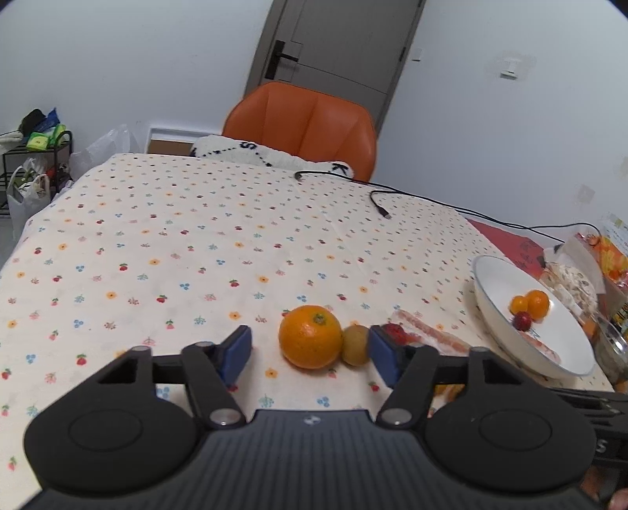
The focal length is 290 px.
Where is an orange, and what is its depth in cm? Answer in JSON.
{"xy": [310, 333], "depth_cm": 15.8}
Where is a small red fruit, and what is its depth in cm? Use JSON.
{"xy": [522, 321], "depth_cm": 25.4}
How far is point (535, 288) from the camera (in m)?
0.327
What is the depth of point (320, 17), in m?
1.200
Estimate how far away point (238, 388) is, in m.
0.147
